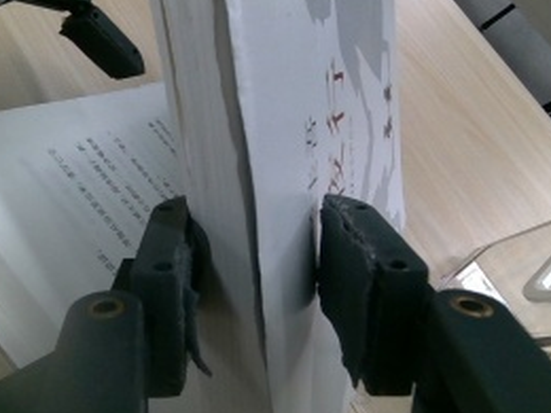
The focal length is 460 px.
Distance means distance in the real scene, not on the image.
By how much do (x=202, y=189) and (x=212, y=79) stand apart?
21 millimetres

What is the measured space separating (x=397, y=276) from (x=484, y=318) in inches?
0.52

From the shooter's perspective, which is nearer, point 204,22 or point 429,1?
point 204,22

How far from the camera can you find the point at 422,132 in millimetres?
369

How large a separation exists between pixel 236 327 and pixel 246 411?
20 mm

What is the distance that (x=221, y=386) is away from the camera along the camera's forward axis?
100 millimetres

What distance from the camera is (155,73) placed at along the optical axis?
0.285 metres

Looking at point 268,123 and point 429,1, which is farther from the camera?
point 429,1

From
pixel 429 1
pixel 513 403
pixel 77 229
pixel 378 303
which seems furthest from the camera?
pixel 429 1

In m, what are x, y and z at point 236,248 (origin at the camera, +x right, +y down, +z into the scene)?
(-0.008, 0.008, 0.085)

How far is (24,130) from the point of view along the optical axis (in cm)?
16.5

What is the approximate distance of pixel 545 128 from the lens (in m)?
0.445

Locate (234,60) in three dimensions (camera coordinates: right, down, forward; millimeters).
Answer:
(-7, -24, 74)

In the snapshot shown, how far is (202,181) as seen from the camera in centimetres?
8.5

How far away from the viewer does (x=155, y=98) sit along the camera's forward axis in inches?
8.66

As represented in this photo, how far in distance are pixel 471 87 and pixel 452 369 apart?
40.7 cm

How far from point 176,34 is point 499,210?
0.347m

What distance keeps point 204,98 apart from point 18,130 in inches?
4.74

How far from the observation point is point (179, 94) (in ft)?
0.269

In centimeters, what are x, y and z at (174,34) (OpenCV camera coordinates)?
(-1.7, -3.0, 7.7)

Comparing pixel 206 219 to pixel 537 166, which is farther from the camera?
pixel 537 166

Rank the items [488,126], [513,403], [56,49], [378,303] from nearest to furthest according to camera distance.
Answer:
[513,403], [378,303], [56,49], [488,126]

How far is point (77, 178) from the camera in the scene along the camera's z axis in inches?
6.86
